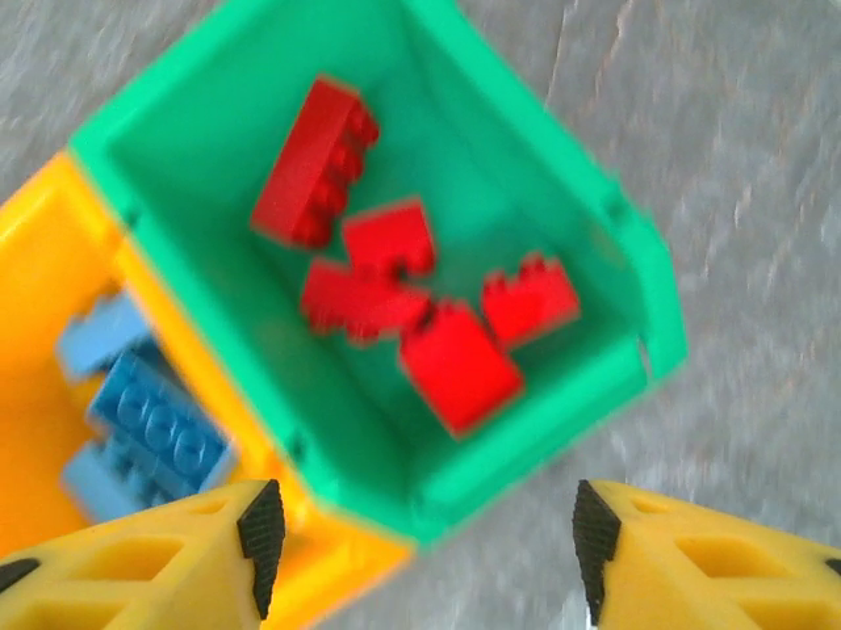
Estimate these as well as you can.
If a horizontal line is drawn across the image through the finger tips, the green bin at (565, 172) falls above it.
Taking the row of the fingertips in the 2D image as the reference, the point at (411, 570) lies below it.
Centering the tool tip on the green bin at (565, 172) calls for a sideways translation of 3.8 cm right.
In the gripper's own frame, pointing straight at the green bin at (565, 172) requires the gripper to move up.
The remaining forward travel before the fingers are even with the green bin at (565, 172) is 7.5 cm.
